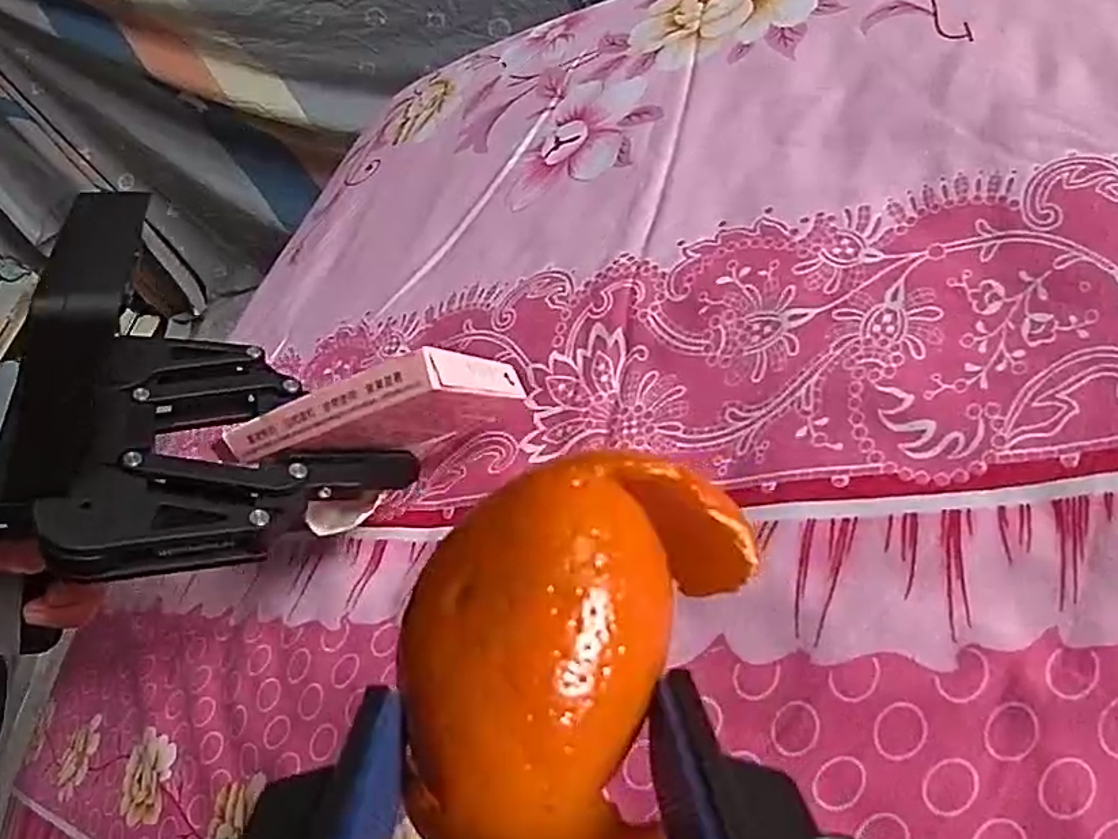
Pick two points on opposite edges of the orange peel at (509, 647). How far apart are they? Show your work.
True span ≈ 3.7 cm
Opposite edges: (404, 613), (653, 694)
Span in the image = √((653 − 404)² + (694 − 613)²) = 262 px
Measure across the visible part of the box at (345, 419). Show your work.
True span ≈ 11.7 cm
Opposite edges: (229, 452), (516, 373)
Span in the image = √((516 − 229)² + (452 − 373)²) = 298 px
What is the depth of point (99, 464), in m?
0.268
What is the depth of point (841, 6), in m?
0.358
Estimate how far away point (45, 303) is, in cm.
20.2
